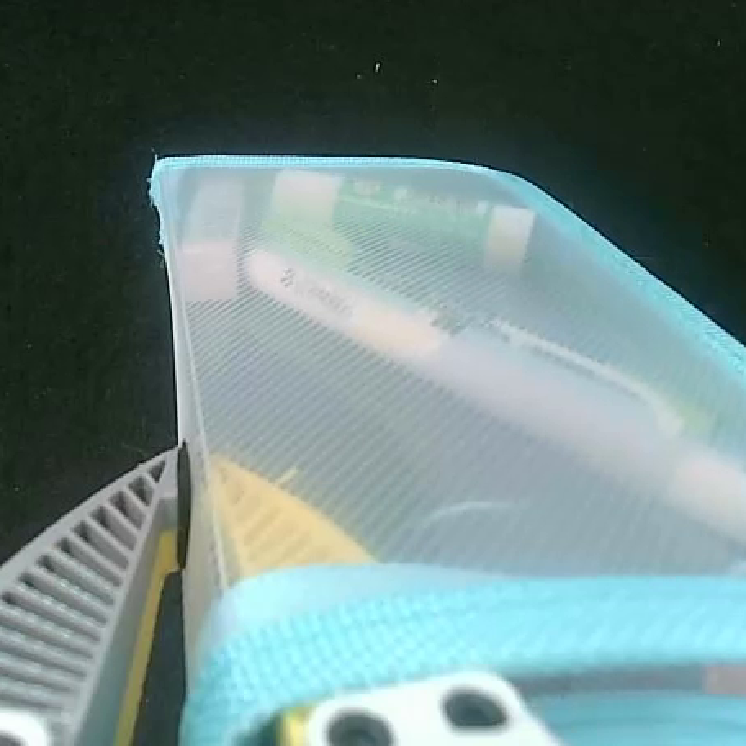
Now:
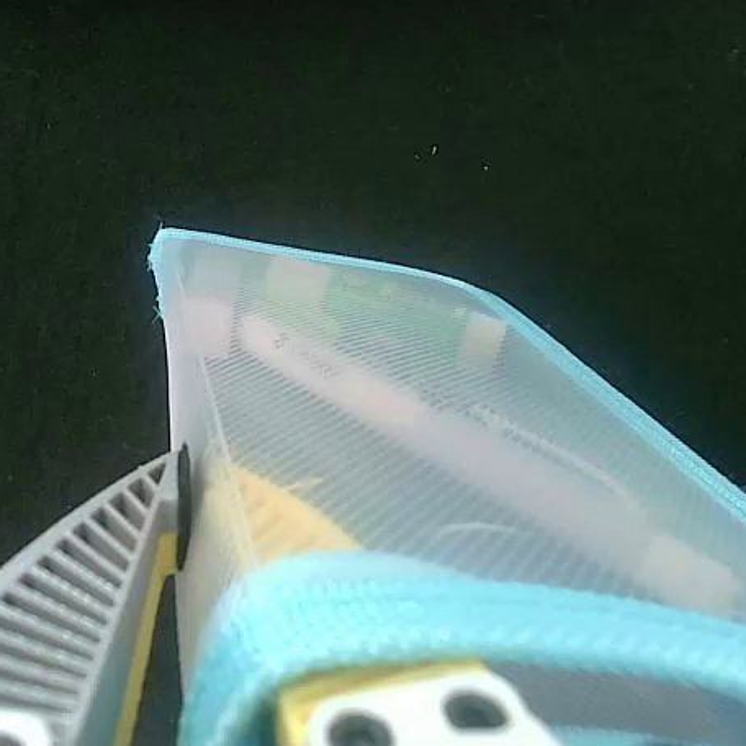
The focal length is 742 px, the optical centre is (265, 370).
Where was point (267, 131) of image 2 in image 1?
[191, 65]
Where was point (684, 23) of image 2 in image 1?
out of view
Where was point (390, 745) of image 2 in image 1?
on the gripper
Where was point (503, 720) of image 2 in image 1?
on the gripper
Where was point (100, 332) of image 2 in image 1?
[31, 301]
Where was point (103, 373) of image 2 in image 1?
[39, 344]
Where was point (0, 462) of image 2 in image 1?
out of view
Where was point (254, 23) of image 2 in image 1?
out of view
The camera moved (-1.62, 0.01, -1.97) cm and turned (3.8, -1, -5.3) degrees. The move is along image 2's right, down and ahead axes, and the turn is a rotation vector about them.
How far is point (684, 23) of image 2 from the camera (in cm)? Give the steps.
Match in image 1: out of view, so can't triangulate
Depth ≈ 37.6 cm
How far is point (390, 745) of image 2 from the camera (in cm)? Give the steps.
Match in image 1: it moves with the camera, so can't triangulate
Depth ≈ 7.0 cm
